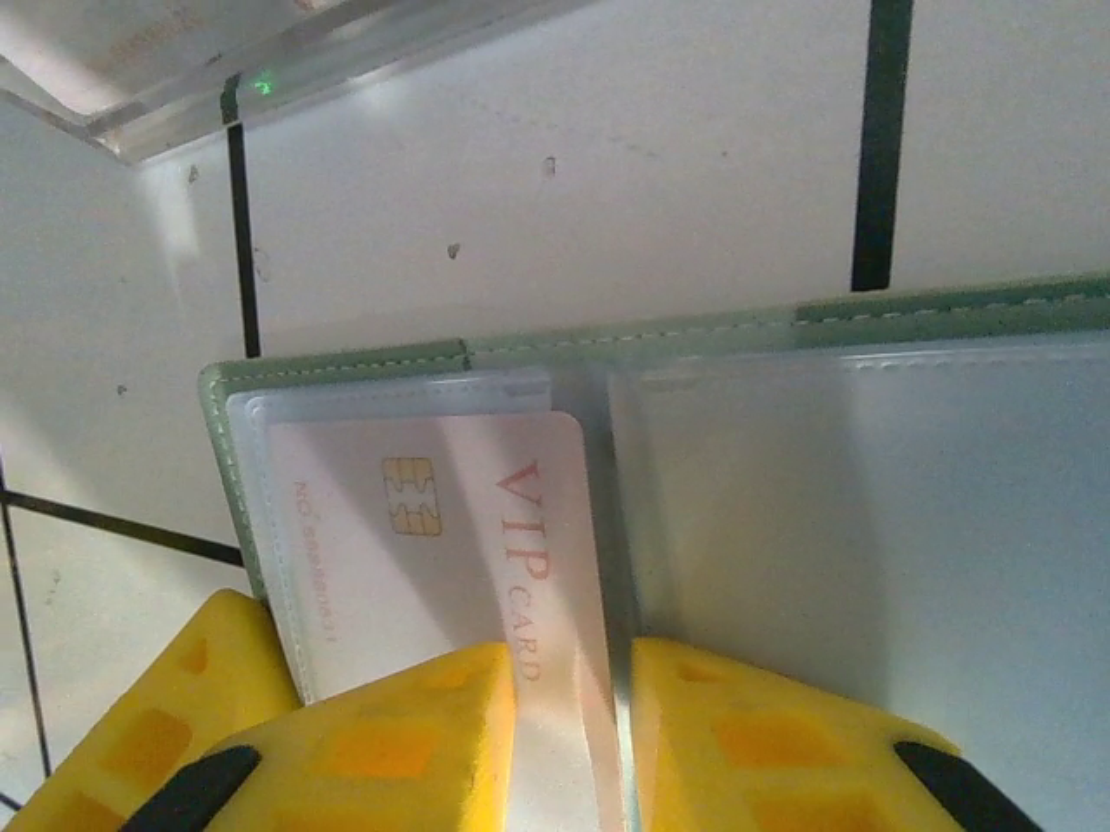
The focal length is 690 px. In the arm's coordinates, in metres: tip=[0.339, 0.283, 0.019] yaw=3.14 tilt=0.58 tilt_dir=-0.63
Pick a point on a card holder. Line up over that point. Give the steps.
Card holder: at (763, 330)
Where the gripper would land: (569, 675)
Offset right in the image ≈ 0.024 m
Offset up in the image ≈ 0.046 m
Image right, in the arm's axes = (cos(yaw), sin(yaw)) = (cos(3.14), sin(3.14)) = (-1.000, 0.002)
Image up, in the arm's axes = (-sin(yaw), cos(yaw)) = (-0.002, -1.000)
Move = offset right * image right + offset up * image up = 0.024 * (-1.000, 0.002) + 0.046 * (-0.002, -1.000) = (-0.024, -0.046) m
Target = tip + move = (0.339, 0.283) + (-0.024, -0.046) = (0.315, 0.237) m
Distance to move = sqrt((-0.024)^2 + (-0.046)^2) = 0.052 m
Already lined up (within 0.02 m)? 0.052 >= 0.02, so no
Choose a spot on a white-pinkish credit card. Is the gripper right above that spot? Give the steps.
White-pinkish credit card: at (434, 520)
Where the gripper would land: (569, 675)
Offset right in the image ≈ -0.018 m
Offset up in the image ≈ 0.021 m
Image right, in the arm's axes = (cos(yaw), sin(yaw)) = (cos(3.14), sin(3.14)) = (-1.000, 0.002)
Image up, in the arm's axes = (-sin(yaw), cos(yaw)) = (-0.002, -1.000)
Move = offset right * image right + offset up * image up = -0.018 * (-1.000, 0.002) + 0.021 * (-0.002, -1.000) = (0.018, -0.021) m
Target = tip + move = (0.339, 0.283) + (0.018, -0.021) = (0.357, 0.262) m
Distance to move = sqrt(0.018^2 + (-0.021)^2) = 0.028 m
Lined up (within 0.02 m)? 0.028 >= 0.02, so no
